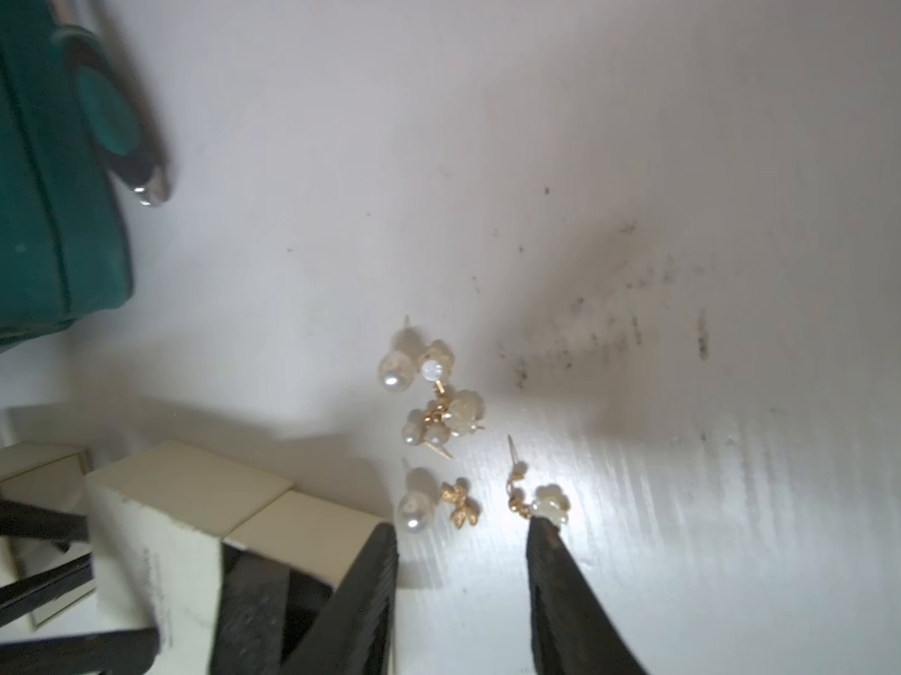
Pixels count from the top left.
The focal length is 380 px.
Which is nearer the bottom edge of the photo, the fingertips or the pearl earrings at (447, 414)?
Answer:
The fingertips are closer to the bottom edge than the pearl earrings at (447, 414).
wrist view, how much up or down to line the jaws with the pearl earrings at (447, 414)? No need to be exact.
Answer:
In the eye-in-hand camera, the up/down gap between the gripper's aim and the pearl earrings at (447, 414) is 1 centimetre up.
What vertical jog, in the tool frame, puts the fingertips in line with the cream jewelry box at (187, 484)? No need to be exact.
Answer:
The up/down move of the end effector in its own frame that lines it up with the cream jewelry box at (187, 484) is 3 centimetres down.
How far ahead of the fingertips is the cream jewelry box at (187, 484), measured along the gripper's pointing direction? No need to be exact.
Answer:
In the pointing direction, the distance still to close between the jaws and the cream jewelry box at (187, 484) is 5 centimetres.
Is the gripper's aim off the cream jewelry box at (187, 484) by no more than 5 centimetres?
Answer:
no
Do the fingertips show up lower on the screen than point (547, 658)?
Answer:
No.
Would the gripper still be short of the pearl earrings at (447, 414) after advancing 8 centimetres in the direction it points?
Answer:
no
